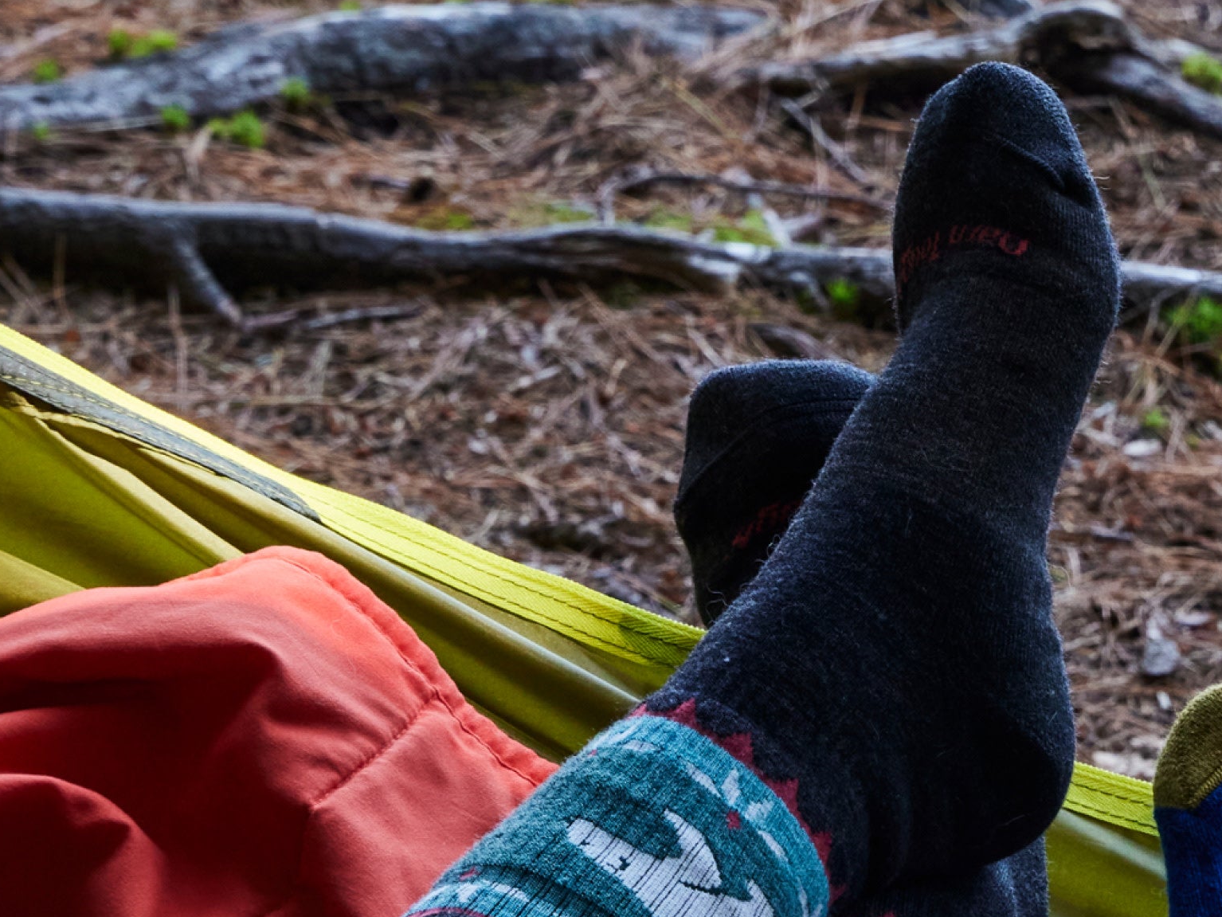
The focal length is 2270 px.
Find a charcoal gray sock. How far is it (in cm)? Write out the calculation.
Pixel: (934, 523)
Opposite edges: (851, 892), (1029, 76)
Size in pixels = √((1029 − 851)² + (892 − 76)²) = 835 px
Physical size ≈ 26.2 cm
Depth = focal length × physical size / size in pixels = 2270 × 26.2 / 835 = 71.2 cm
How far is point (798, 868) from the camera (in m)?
0.623
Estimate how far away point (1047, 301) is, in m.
0.787
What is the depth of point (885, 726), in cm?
66.8
